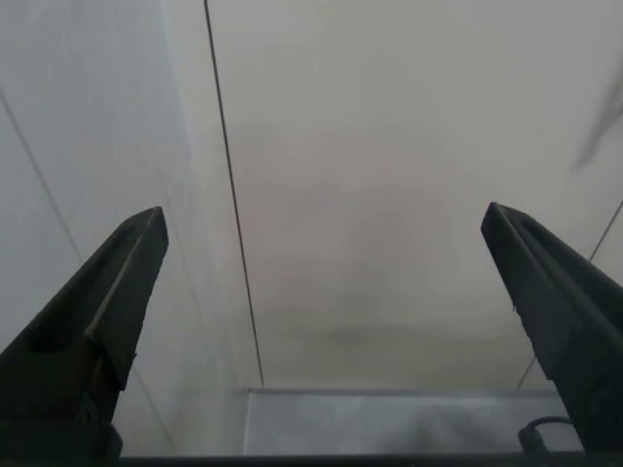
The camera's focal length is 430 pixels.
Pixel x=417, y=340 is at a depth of 58 centimeters.
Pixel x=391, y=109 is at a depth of 36 centimeters.
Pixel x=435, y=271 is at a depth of 49 centimeters.
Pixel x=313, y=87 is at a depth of 34 centimeters.
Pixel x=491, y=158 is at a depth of 39 centimeters.
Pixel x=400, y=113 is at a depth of 36 centimeters.
